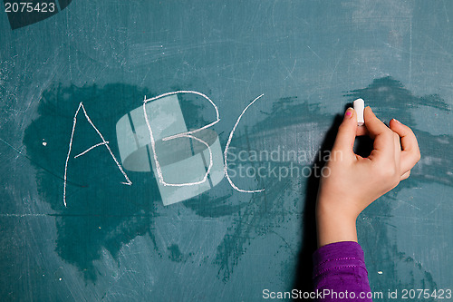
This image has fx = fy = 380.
What's the grasp width for the purple sleeve @ x=341, y=273? Report lengths in meters. Reply in plain English.
0.062 m, roughly.
